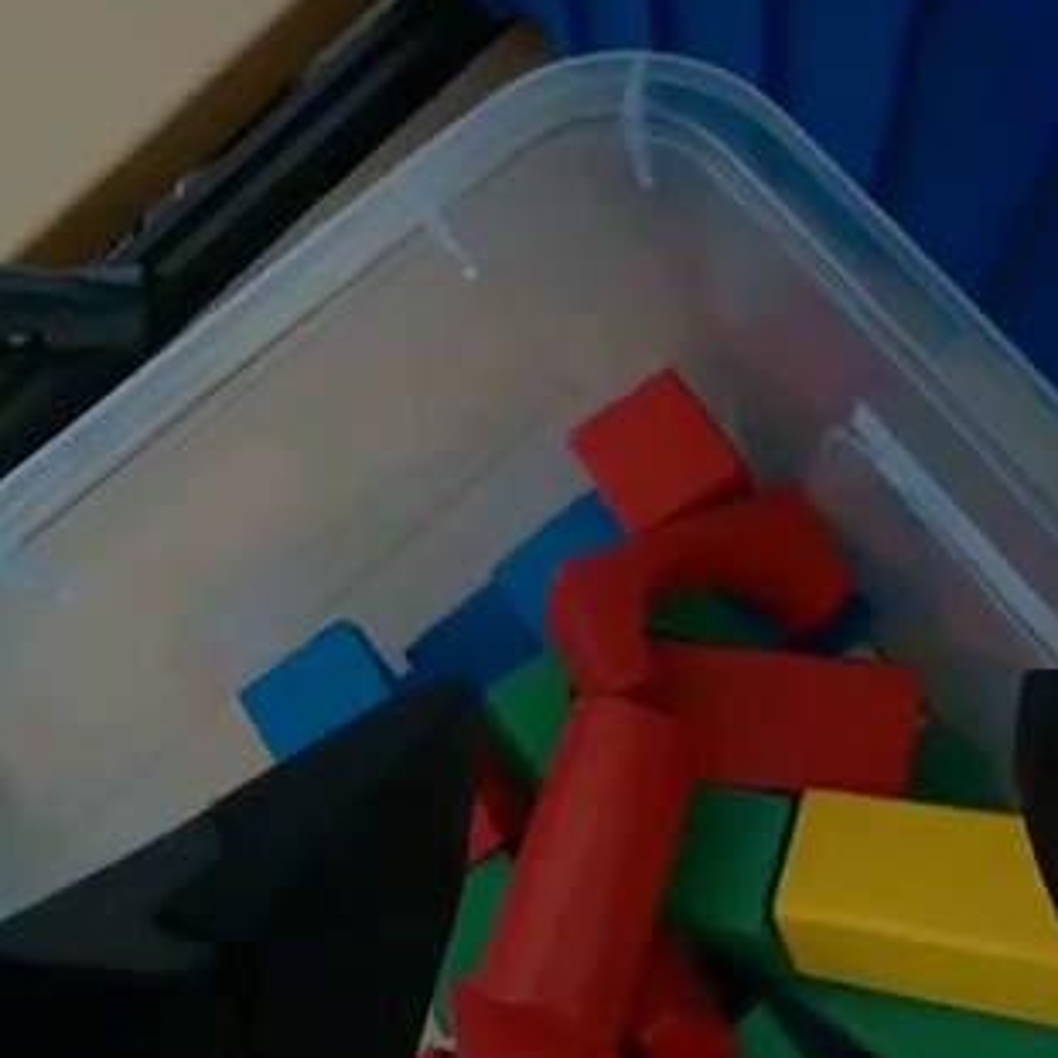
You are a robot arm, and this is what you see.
[request] Where is the yellow brick near 912,909 vertically in the frame compared to the red plastic block near 656,452, up or down?
a. up
b. down
[reply] b.
[request] What 3D move in camera directions (left/right, up/down, forward/back) takes the long red block near 578,909 to the position of the red plastic block near 656,452?
a. 0.014 m right, 0.087 m up, 0.040 m forward
b. 0.014 m right, 0.087 m down, 0.040 m forward
[reply] a.
[request] Someone wants to drag the red plastic block near 656,452 to the yellow brick near 912,909. Do they drag it right or left in the picture?
a. right
b. left
[reply] a.
[request] Is the width of the red plastic block near 656,452 larger than 0.05 m?
a. Yes
b. No
[reply] b.
